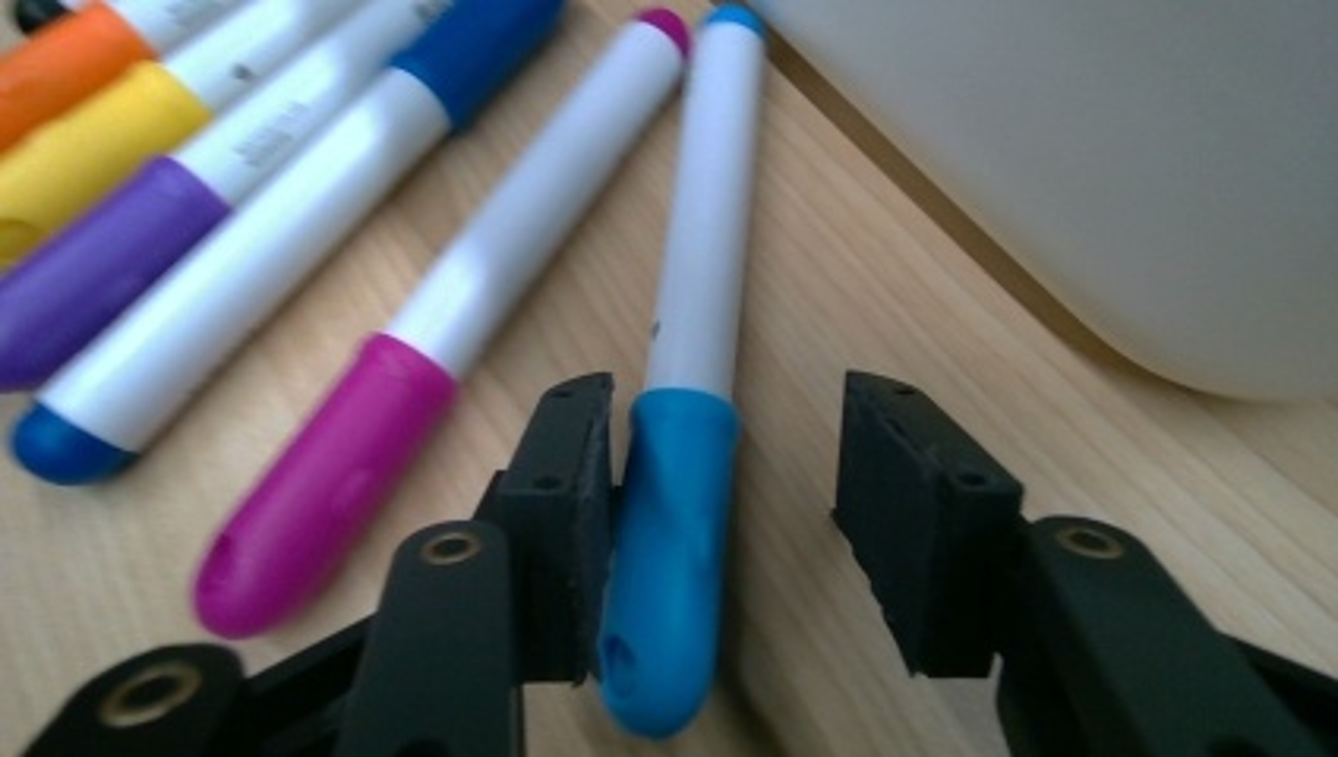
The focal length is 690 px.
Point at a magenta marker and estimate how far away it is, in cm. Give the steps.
Position in the image: (474, 316)
Edges: (412, 298), (482, 351)
Apparent size = √((482 - 412)² + (351 - 298)²) = 88 px
Actual size ≈ 1.4 cm
Distance from the camera = focal length × actual size / apparent size = 690 × 1.4 / 88 = 11.0 cm
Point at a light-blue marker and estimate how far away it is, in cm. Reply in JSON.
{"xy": [695, 316], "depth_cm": 11.3}
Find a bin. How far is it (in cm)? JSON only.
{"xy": [1106, 156], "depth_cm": 10.0}
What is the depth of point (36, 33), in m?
0.138
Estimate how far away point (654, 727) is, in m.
0.084
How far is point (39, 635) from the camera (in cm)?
10.3
